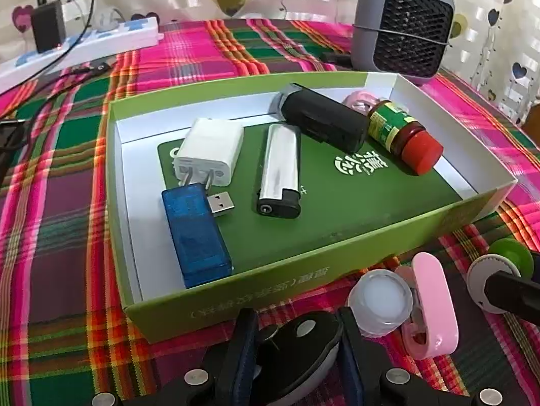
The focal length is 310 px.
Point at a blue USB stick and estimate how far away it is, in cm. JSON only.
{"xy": [204, 259], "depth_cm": 12.5}
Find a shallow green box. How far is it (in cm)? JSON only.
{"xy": [156, 302], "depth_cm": 9.3}
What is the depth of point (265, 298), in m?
0.126
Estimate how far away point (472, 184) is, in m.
0.211
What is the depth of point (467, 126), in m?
0.285
